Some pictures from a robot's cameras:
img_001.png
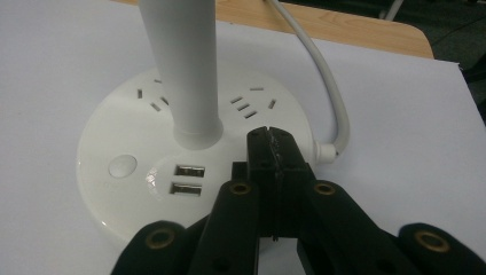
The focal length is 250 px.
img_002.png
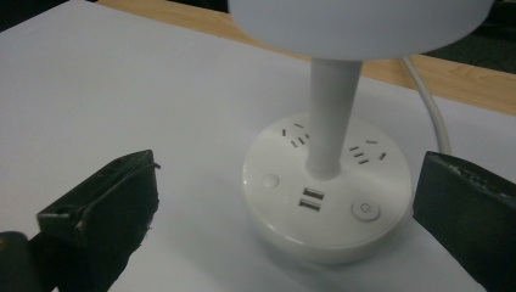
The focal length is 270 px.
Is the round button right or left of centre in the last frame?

right

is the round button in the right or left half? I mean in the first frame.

left

